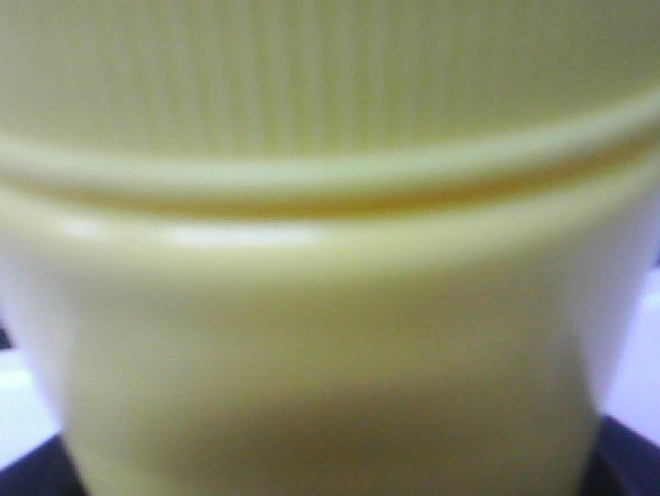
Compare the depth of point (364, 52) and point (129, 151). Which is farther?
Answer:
point (129, 151)
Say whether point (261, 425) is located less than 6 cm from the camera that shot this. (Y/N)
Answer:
N
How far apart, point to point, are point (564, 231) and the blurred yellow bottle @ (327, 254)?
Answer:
18.6 cm
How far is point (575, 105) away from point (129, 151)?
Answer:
15.2 cm
